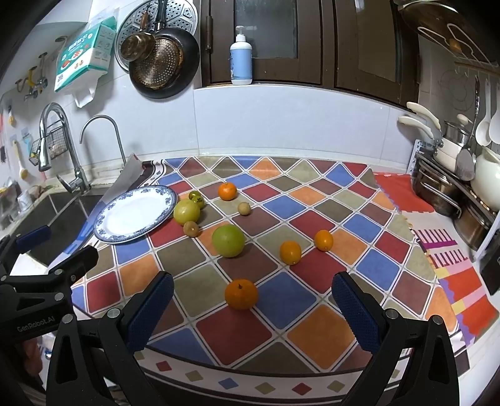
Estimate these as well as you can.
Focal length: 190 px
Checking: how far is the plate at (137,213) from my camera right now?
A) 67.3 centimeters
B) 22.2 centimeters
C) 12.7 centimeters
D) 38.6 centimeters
D
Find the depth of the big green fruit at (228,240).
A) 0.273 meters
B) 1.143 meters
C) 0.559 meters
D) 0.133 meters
A
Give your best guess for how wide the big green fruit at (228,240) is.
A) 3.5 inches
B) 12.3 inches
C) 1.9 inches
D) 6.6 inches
C
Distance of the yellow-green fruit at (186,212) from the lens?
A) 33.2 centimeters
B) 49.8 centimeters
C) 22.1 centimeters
A
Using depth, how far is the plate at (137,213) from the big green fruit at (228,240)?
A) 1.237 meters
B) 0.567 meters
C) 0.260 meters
C
